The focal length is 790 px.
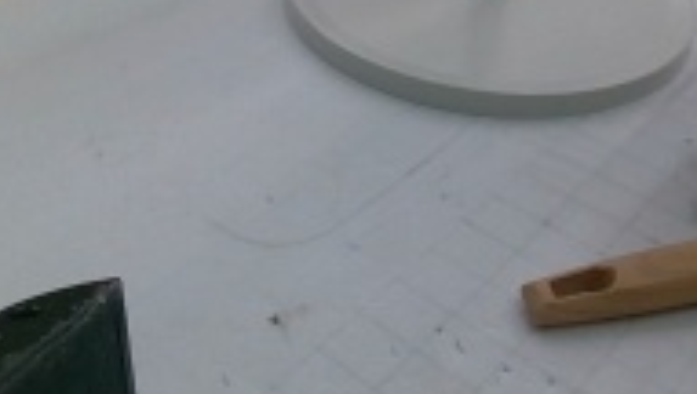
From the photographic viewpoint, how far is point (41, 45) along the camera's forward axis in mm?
378

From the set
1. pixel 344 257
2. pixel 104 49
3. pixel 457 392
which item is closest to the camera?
pixel 457 392

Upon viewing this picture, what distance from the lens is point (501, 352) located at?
24.6 centimetres

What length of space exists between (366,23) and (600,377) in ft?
0.67

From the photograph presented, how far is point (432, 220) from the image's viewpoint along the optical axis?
0.29 metres

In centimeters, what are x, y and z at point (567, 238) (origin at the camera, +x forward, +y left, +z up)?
(28.5, -8.1, -1.5)

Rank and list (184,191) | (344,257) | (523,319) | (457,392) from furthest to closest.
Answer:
(184,191) > (344,257) > (523,319) > (457,392)

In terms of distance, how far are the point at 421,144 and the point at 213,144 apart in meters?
0.08

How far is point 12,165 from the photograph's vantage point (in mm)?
314

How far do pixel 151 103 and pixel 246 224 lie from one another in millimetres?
86

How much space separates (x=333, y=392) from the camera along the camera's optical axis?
235 mm

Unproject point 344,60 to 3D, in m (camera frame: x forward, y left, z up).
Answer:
(0.360, 0.000, 0.060)

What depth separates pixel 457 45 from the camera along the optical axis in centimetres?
36.2

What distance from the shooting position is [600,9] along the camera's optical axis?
0.39 m

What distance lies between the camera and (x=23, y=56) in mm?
371

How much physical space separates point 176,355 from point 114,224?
65 mm

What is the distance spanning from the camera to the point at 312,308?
26.0 cm

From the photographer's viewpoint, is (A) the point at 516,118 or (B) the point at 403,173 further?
(A) the point at 516,118

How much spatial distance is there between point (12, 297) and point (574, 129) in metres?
0.22

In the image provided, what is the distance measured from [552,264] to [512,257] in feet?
0.05

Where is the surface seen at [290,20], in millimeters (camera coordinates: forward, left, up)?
(398, 27, 85)

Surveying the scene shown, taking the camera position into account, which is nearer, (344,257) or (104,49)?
(344,257)

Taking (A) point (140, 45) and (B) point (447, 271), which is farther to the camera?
(A) point (140, 45)
